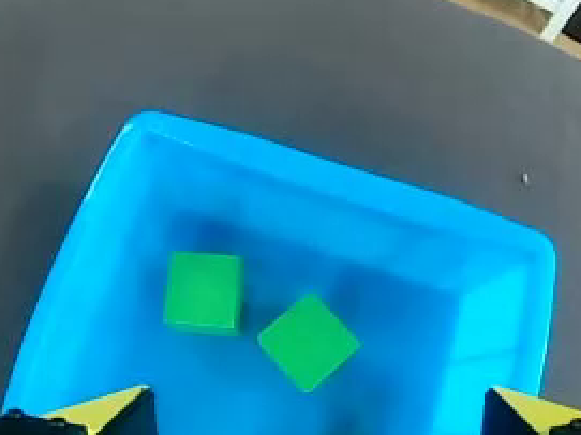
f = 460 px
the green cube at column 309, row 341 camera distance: 0.168m
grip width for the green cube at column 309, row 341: 0.029m
